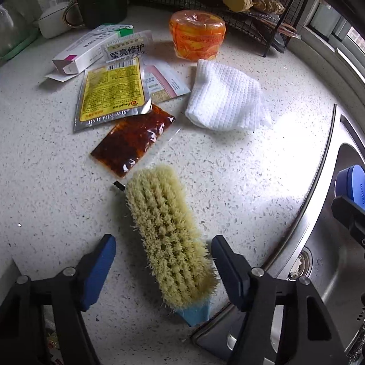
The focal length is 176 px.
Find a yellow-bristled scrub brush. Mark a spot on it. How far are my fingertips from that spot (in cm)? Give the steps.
Where the fingertips would meet: pixel (160, 237), depth ≈ 13.1 cm
Yellow-bristled scrub brush: pixel (168, 236), depth ≈ 9.6 cm
Ahead = object depth - fingertip depth = 9.6 - 13.1 = -3.5 cm
Right of the fingertips ≈ 0.4 cm
Down from the fingertips ≈ -1.0 cm
Distance = √(ahead² + right² + down²) = √((-3.5)² + 0.4² + (-1.0)²) = 3.7 cm
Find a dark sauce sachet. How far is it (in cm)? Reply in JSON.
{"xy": [132, 141], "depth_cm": 13.4}
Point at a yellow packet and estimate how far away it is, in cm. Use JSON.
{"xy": [111, 95], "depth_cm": 14.2}
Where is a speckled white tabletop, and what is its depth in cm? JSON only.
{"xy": [17, 176], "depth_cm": 13.3}
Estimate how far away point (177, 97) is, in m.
0.148
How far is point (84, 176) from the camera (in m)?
0.131
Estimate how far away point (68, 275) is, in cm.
6.9
